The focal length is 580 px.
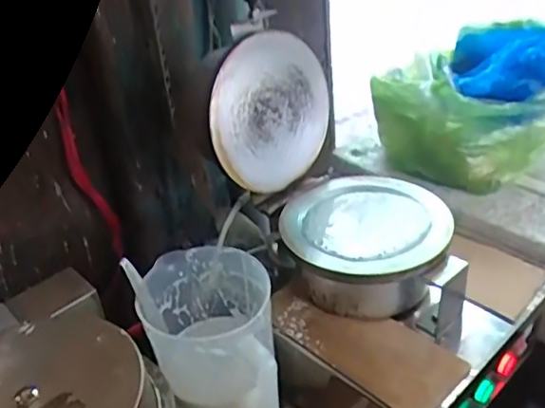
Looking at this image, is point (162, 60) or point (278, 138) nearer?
point (278, 138)

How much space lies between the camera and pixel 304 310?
26.76 inches

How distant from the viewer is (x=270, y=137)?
28.29 inches

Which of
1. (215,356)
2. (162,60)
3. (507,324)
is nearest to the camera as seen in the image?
(215,356)

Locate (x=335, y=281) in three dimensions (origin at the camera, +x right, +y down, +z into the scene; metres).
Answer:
(0.069, 0.085, 0.634)

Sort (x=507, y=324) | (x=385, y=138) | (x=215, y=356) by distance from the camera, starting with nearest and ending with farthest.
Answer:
(x=215, y=356) → (x=507, y=324) → (x=385, y=138)

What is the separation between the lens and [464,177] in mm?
846

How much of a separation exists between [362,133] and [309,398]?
143.7 centimetres

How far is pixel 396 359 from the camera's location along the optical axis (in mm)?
603

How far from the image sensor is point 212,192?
3.247 feet

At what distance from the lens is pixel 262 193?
2.372 feet

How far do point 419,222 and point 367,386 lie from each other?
21.9 cm

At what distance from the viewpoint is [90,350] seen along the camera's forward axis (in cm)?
47.4

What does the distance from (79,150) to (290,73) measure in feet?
1.234

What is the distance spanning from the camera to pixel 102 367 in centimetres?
45.7

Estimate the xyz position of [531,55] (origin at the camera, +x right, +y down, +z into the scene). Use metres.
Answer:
(0.377, -0.217, 0.841)

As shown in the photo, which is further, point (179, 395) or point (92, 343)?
point (179, 395)

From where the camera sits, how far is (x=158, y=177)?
0.914m

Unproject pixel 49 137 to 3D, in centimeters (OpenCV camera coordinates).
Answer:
(-32.8, -9.9, 85.0)

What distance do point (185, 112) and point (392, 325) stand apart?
44.2 cm

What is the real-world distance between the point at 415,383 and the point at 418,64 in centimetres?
52.1

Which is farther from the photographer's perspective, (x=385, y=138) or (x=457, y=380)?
(x=385, y=138)

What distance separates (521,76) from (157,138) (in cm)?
58.0
